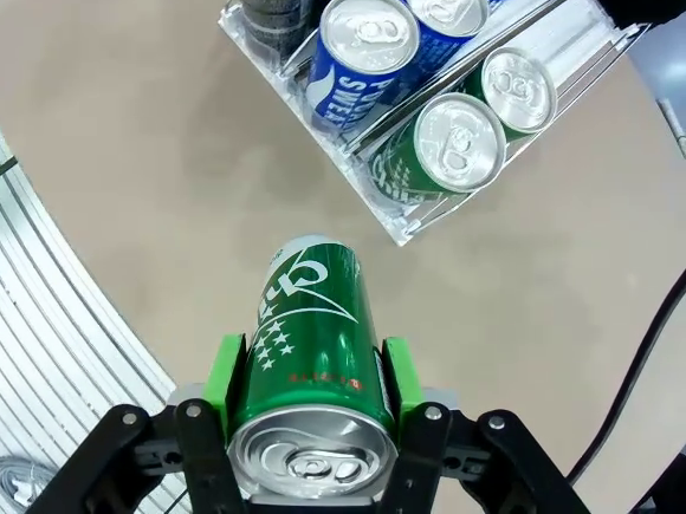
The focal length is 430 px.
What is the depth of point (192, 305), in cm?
33.9
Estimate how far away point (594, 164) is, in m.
0.357
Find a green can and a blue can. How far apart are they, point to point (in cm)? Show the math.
Green can: pixel (451, 150), depth ≈ 20.5 cm
Blue can: pixel (447, 2), depth ≈ 20.4 cm
Difference across the image ≈ 8.8 cm
Depth difference = 20.5 − 20.4 = 0.1 cm
Total distance = √(difference across the image² + depth difference²) = √(8.8² + 0.1²) = 8.8 cm
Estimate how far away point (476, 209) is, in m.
0.351
